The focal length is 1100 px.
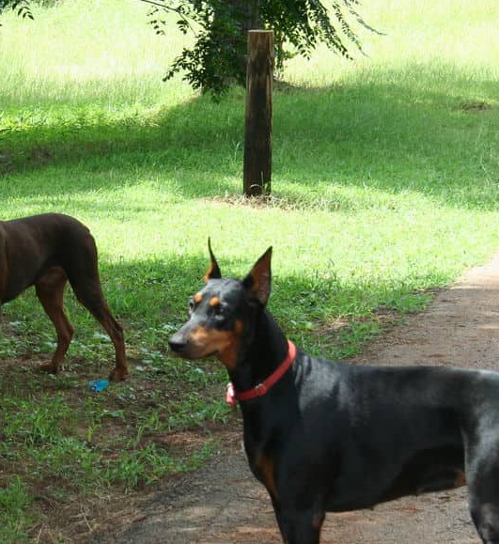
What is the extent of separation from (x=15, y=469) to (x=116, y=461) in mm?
592

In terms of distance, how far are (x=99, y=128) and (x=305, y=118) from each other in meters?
3.90

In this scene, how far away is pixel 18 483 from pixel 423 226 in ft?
26.0

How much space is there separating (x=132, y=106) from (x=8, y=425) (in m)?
16.7

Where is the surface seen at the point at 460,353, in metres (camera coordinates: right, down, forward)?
(1.58, 0.61, 8.25)

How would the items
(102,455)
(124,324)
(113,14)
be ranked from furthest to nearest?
(113,14)
(124,324)
(102,455)

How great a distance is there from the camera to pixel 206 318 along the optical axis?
405cm

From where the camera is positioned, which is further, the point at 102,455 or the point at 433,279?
the point at 433,279

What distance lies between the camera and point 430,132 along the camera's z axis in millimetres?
19861

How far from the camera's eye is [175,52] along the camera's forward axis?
1123 inches

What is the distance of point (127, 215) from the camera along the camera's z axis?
13.6 m

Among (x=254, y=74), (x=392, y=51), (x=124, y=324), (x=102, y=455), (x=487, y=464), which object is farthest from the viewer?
(x=392, y=51)

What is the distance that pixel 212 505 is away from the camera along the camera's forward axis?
5804 mm

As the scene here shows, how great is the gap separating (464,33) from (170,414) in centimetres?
2439

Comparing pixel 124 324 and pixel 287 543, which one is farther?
pixel 124 324

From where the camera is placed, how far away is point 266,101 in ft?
47.1

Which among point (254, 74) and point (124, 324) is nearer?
point (124, 324)

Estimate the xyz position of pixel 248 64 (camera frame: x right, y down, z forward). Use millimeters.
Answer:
(-12, -2667, 14255)

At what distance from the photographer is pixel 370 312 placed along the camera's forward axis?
31.2 feet

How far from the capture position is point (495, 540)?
12.1ft

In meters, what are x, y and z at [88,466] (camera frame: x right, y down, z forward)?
(-0.93, 1.13, 6.35)

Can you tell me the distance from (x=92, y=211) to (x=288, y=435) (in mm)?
9886

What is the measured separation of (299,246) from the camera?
11949 mm
